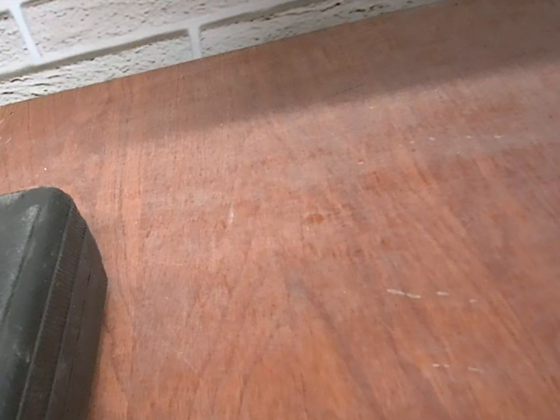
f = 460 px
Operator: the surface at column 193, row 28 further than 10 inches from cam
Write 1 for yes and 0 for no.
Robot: 1
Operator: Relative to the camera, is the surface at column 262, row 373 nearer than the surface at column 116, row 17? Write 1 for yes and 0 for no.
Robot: 1
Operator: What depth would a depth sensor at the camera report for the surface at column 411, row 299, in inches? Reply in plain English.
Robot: Looking through the camera, the surface at column 411, row 299 is about 8.3 inches away.
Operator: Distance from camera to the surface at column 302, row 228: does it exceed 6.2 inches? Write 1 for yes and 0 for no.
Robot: 1
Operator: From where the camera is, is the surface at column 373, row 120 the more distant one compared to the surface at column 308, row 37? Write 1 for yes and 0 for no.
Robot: 0
